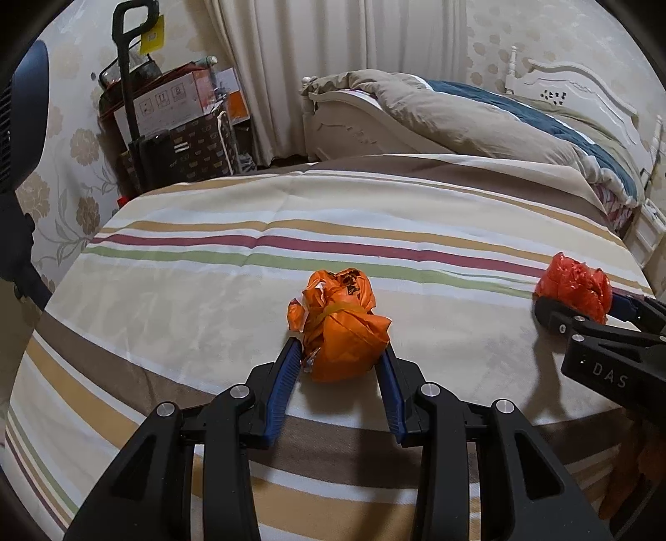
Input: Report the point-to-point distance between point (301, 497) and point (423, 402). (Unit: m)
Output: 0.074
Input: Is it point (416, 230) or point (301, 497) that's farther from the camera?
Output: point (416, 230)
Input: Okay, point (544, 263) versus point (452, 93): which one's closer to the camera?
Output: point (544, 263)
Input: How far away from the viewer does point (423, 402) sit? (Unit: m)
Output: 0.070
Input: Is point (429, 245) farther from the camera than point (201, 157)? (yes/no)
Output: no
